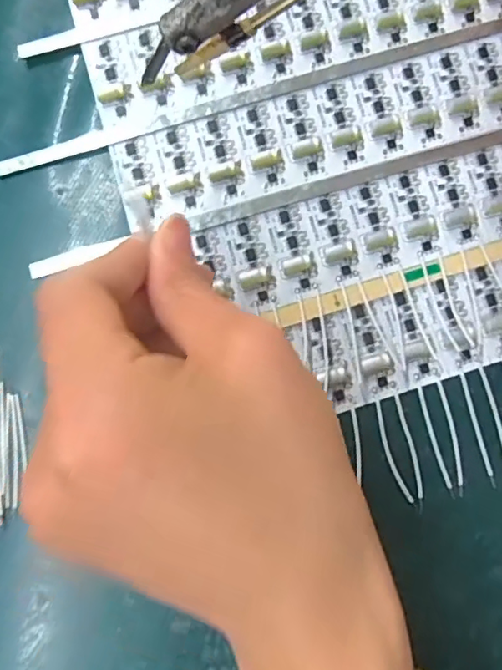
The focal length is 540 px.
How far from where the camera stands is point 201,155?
0.725ft

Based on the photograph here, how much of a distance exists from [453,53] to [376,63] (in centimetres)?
3.6

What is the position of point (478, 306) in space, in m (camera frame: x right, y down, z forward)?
(0.095, -0.013, 0.222)

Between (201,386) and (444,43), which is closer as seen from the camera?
(201,386)

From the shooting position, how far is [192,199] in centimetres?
22.2

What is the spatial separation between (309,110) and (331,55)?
2.8 cm

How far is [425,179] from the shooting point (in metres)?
0.22

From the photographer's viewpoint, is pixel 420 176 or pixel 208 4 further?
pixel 420 176

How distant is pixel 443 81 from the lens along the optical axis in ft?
0.71

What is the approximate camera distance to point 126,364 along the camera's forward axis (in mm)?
122

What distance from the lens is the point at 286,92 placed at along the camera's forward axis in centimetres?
21.8

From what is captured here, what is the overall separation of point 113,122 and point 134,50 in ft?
0.11

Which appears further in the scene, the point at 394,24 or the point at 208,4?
the point at 394,24

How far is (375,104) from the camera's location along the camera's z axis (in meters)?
0.22

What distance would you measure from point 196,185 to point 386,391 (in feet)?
0.38

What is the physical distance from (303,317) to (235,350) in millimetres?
91

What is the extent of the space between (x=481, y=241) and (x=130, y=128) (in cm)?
15.7

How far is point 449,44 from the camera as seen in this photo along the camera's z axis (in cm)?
21.6

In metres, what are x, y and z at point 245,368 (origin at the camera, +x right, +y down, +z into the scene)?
(-0.001, 0.007, 0.131)

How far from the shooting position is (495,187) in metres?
0.22

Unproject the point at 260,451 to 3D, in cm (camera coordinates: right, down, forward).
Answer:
(0.2, 2.3, 12.3)
